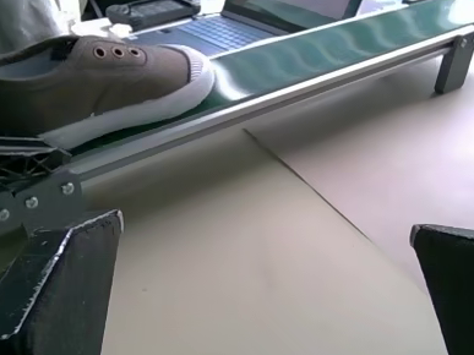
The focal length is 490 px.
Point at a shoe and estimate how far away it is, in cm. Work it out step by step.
Position in the image: (70, 89)
Opposite edges: (84, 36), (104, 134)
Apparent span = sqrt((104 - 84)^2 + (134 - 36)^2) = 100 px
Real span: about 5.2 cm
Depth = focal length * real span / apparent span = 490 * 5.2 / 100 = 25.5 cm
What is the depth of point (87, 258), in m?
0.082
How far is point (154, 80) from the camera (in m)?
0.276
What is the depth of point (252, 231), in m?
0.310
